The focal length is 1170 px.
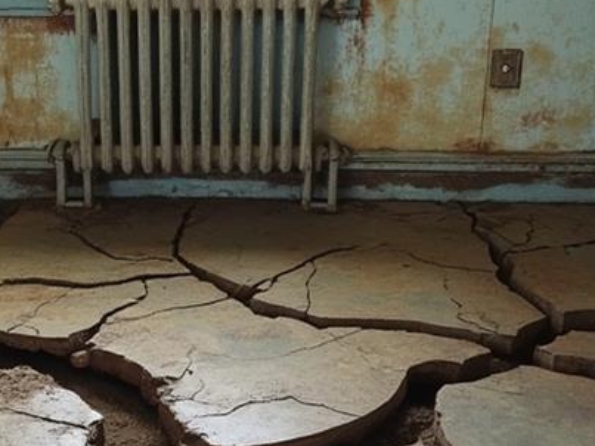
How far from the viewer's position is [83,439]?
2578 millimetres

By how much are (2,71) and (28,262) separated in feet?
2.54

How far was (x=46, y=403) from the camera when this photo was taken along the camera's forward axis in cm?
272

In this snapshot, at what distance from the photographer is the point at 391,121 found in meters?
4.07

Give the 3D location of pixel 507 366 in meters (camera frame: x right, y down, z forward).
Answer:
(0.54, 0.37, 3.05)

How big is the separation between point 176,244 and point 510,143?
48.7 inches

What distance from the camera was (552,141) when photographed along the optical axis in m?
4.11

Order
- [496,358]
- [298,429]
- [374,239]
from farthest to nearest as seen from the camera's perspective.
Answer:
[374,239]
[496,358]
[298,429]

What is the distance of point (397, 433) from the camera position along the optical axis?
274 centimetres

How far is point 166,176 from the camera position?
408cm

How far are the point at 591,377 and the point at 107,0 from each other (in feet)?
6.18

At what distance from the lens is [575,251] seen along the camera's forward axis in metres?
3.69

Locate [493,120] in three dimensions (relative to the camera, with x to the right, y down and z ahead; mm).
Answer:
(666, -348, 4081)

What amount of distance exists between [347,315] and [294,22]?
3.62 ft

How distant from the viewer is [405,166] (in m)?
4.11

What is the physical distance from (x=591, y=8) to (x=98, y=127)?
1683mm

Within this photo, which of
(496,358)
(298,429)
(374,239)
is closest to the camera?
(298,429)

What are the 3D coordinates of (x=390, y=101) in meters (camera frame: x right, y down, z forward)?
(0.31, -0.41, 4.05)

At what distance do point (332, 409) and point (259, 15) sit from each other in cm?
166

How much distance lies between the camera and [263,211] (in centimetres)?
398

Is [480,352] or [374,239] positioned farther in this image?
[374,239]

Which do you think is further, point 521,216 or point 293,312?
point 521,216
